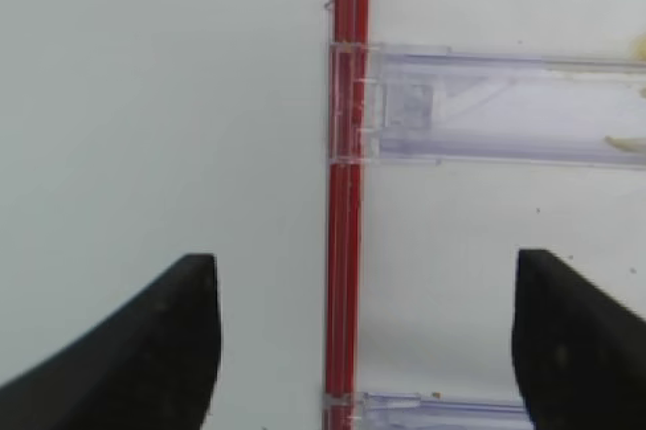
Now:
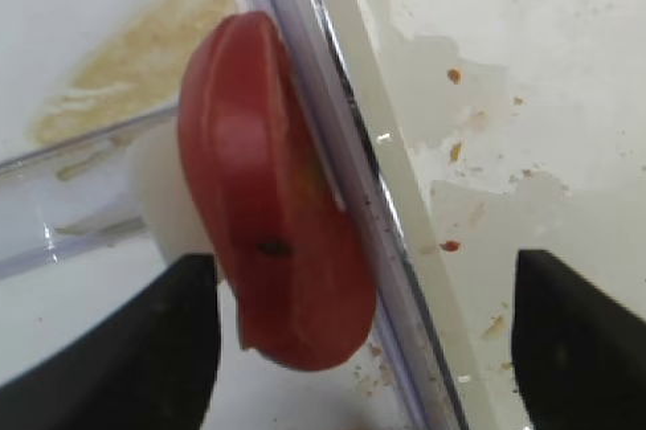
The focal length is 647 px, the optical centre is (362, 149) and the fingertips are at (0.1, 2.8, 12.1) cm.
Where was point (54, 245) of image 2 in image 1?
[595, 152]
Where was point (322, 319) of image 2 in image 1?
out of view
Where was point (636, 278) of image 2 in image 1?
out of view
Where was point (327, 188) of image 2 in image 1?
out of view
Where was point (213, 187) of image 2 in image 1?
out of view
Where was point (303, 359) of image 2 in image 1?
out of view
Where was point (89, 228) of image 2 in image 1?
[639, 148]
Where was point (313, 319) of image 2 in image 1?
out of view
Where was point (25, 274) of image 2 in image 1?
[544, 167]
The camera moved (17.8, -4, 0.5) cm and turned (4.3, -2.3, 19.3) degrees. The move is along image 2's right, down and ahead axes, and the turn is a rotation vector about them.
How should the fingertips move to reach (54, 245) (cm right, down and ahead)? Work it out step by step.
Same point in image 1: (595, 152)
Lens distortion: small
Corrected for the turn = (595, 152) rotated by (-4.3, 2.3, -19.3) degrees = (620, 117)
Disparity in x = 620 - 54 = 566 px
Pixels from centre = 620 - 362 = 258 px
Depth = (focal length × move right - pixels from centre × move ahead) / disparity = (647 × 17.8 - 258 × 0.5) / 566 = (11516.6 - 129) / 566 = 11387.6 / 566 = 20.1 cm
Right of the camera = (x - centre x) × depth / focal length = (54 - 362) × 20.1 / 647 = -9.6 cm
Down from the camera = (y - centre y) × depth / focal length = (245 - 149) × 20.1 / 647 = 3.0 cm
From the fingertips = (right, down, depth) - fingertips = (-9.6, 3.0, 20.1) - (0.1, 2.8, 12.1) = (-9.7, 0.2, 8.0) cm
Between the fingers? no
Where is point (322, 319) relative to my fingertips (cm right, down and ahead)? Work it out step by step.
Same point in image 1: out of view, so can't triangulate
Depth by eye ≈ 15.1 cm
Right of the camera = (x - centre x) × depth / focal length = (322 - 362) × 15.1 / 647 = -0.9 cm
Down from the camera = (y - centre y) × depth / focal length = (319 - 149) × 15.1 / 647 = 4.0 cm
From the fingertips = (right, down, depth) - fingertips = (-0.9, 4.0, 15.1) - (0.1, 2.8, 12.1) = (-1.0, 1.2, 3.0) cm
Between the fingers? no
